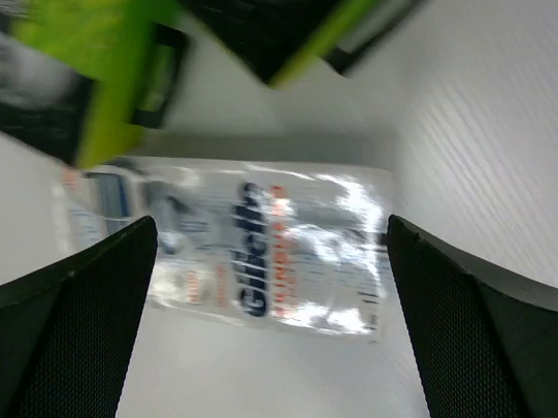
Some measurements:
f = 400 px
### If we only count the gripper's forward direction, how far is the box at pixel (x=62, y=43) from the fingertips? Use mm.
About 76 mm.

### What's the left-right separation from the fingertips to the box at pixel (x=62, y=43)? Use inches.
Looks like 3.6 in to the left.

